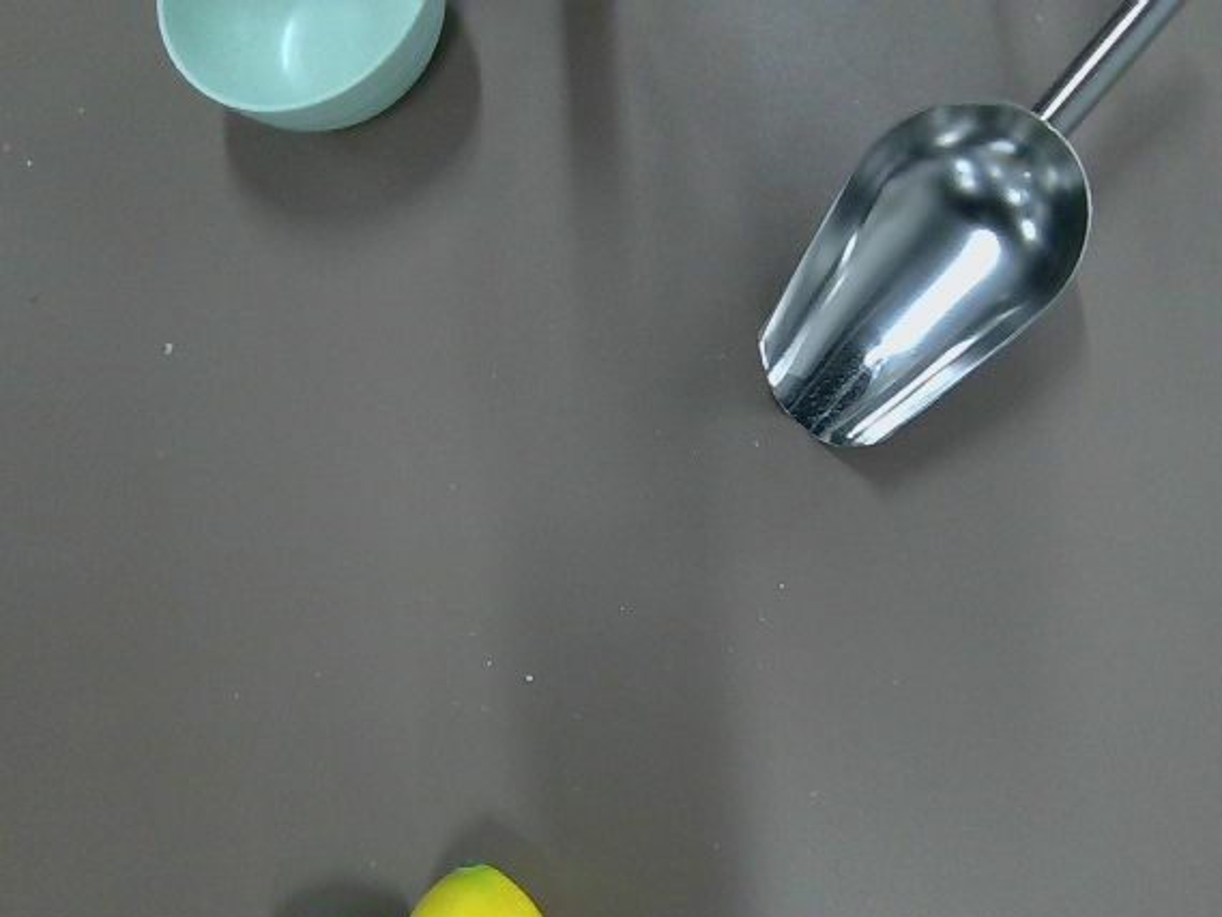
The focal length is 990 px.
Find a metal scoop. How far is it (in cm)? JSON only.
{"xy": [952, 237], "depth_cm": 41.3}
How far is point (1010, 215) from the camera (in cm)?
40.9
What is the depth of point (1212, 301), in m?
0.417
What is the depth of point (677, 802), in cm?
42.5
